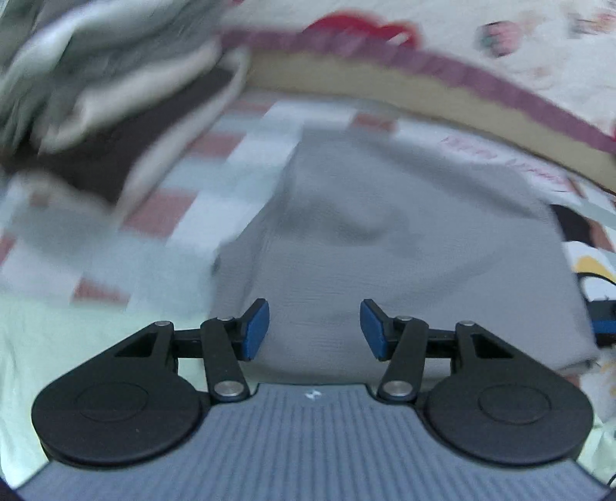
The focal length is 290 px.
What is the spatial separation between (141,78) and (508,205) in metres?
0.402

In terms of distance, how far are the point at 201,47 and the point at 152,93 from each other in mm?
121

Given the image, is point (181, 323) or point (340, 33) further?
point (340, 33)

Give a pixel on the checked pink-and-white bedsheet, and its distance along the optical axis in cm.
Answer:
(246, 154), 34.0 cm

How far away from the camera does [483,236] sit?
0.767ft

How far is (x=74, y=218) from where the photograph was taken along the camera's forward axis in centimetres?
25.7

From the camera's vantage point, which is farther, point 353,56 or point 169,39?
point 353,56

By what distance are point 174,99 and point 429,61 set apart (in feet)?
1.270

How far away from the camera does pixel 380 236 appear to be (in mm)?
227

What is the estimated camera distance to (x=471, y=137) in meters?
0.426

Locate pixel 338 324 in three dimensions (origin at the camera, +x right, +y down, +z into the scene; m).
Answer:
(0.017, 0.053, 0.178)

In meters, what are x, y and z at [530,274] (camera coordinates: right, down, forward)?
(0.202, 0.031, 0.209)

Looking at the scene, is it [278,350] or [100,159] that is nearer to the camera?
[278,350]

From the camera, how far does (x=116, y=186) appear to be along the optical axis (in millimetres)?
219

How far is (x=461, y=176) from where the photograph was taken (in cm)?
26.4

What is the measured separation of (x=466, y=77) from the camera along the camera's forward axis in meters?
0.376

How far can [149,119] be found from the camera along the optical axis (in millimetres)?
253

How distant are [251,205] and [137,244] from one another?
0.396 ft
